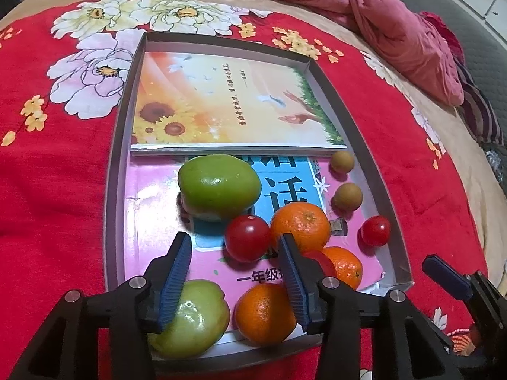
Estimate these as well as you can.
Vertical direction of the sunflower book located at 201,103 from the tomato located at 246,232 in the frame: up
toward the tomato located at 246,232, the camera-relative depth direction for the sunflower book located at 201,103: closer
